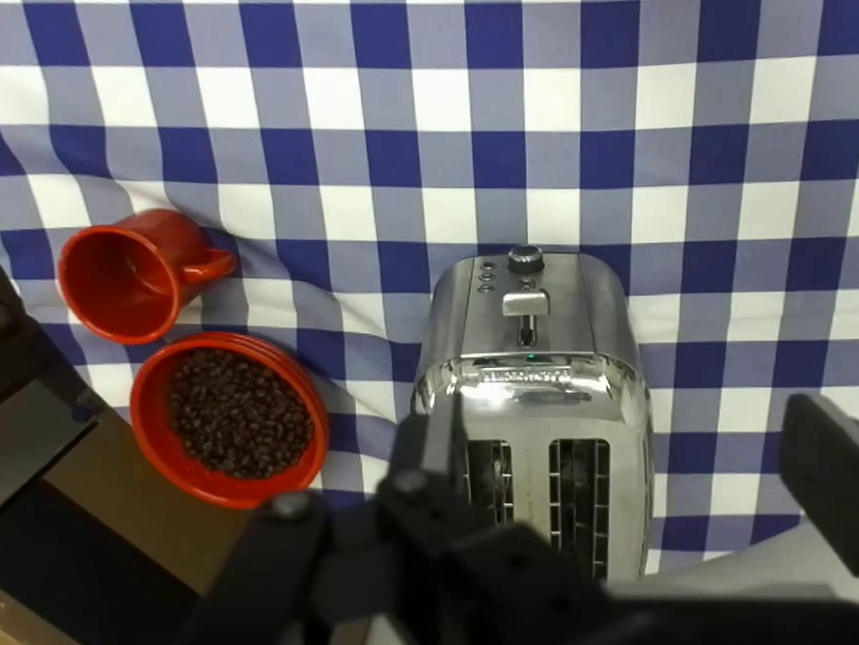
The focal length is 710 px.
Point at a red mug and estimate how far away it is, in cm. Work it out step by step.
Pixel: (118, 291)
Edge pixels: (81, 320), (189, 219)
Apparent span = √((189 − 81)² + (320 − 219)²) = 148 px
Real span ≈ 10.9 cm
Depth = focal length × real span ÷ apparent span = 710 × 10.9 ÷ 148 = 52.3 cm
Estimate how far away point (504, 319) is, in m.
0.45
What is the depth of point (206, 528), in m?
1.02
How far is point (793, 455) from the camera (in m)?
0.15
